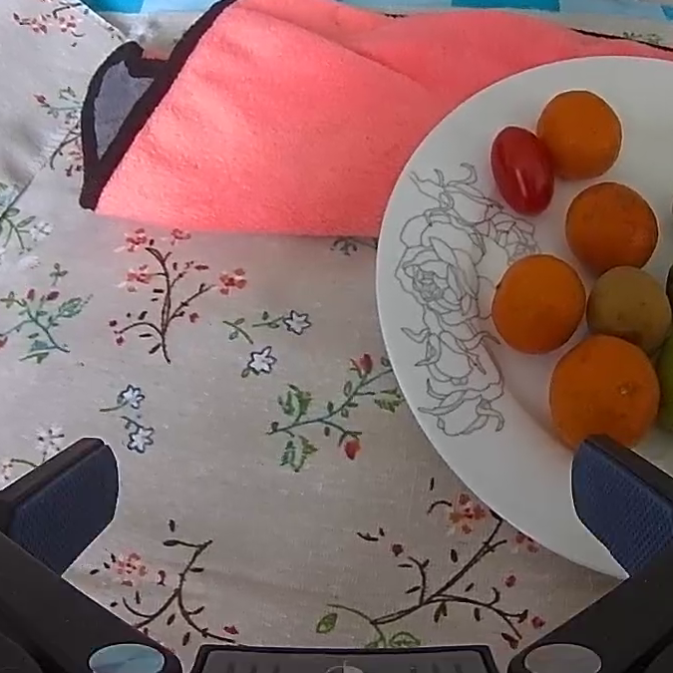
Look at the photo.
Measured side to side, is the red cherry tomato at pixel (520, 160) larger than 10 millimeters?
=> yep
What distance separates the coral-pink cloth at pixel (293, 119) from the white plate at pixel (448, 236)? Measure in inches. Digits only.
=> 3.0
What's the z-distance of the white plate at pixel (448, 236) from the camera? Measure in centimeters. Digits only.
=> 24.7
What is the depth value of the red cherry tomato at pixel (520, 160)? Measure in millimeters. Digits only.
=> 247
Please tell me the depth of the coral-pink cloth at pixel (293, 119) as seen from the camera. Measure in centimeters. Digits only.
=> 27.6
